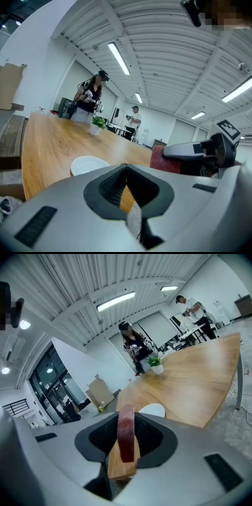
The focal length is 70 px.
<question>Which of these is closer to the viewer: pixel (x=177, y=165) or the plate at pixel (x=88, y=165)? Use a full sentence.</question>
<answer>Of pixel (x=177, y=165) and the plate at pixel (x=88, y=165), the one in front from the camera's view is pixel (x=177, y=165).</answer>
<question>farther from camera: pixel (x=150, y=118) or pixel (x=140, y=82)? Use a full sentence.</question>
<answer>Measured from the camera, the farther of pixel (x=150, y=118) and pixel (x=140, y=82) is pixel (x=150, y=118).</answer>
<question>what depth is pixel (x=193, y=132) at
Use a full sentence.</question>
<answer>Relative to the camera, pixel (x=193, y=132) sits at a depth of 3.56 metres.</answer>
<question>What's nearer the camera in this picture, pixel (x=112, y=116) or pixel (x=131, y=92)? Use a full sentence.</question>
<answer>Looking at pixel (x=112, y=116) and pixel (x=131, y=92), what sits nearer the lens is pixel (x=131, y=92).</answer>
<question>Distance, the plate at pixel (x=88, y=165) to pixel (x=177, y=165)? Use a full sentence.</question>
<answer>The plate at pixel (x=88, y=165) and pixel (x=177, y=165) sit about 0.28 metres from each other.</answer>
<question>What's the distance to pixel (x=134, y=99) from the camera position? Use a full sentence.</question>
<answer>The camera sees pixel (x=134, y=99) at a depth of 4.81 metres.</answer>
